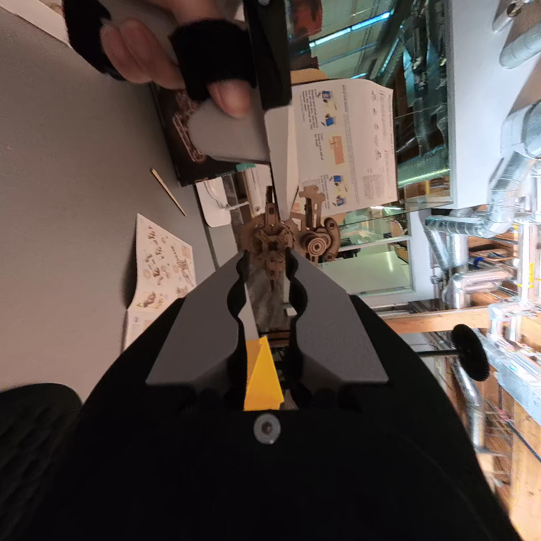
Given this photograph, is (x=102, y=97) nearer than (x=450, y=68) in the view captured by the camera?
Yes

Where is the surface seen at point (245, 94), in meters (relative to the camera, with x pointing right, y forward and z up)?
(-0.013, 0.114, 0.089)

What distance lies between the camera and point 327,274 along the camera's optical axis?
481.3 centimetres

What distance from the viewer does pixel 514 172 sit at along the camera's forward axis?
206.8 centimetres

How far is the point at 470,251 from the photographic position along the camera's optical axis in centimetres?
342.7

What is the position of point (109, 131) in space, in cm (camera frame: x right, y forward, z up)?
(-23.0, 32.5, 19.9)

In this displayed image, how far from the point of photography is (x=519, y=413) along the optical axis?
2947 millimetres

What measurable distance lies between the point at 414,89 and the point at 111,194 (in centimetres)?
481.4

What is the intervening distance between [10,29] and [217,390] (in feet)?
1.322

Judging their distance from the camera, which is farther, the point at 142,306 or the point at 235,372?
the point at 142,306

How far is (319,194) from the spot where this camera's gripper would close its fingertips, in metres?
0.055

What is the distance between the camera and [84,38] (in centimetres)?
12.1

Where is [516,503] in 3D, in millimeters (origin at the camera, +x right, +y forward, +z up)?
(3540, 3265, -3354)

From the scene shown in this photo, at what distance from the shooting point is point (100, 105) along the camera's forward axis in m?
0.317

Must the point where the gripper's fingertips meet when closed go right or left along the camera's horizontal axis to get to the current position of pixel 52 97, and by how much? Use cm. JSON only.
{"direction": "left", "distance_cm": 24.5}

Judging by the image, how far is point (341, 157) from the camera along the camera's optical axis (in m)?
0.528

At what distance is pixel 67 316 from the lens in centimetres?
23.9

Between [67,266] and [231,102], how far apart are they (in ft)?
0.829

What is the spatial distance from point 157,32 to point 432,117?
463.2 centimetres

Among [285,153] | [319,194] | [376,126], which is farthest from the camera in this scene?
[376,126]

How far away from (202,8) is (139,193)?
12.53 inches

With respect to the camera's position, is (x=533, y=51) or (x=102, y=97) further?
(x=533, y=51)

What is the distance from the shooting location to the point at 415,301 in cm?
404.2

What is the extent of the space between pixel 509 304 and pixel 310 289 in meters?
3.340

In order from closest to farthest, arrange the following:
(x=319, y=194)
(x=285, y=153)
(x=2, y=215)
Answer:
(x=285, y=153) < (x=319, y=194) < (x=2, y=215)

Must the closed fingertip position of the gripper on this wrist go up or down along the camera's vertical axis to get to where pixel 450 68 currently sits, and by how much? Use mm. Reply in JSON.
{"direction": "up", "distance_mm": 1894}

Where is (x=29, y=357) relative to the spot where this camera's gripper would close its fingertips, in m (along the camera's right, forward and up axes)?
(-0.216, 0.052, -0.092)
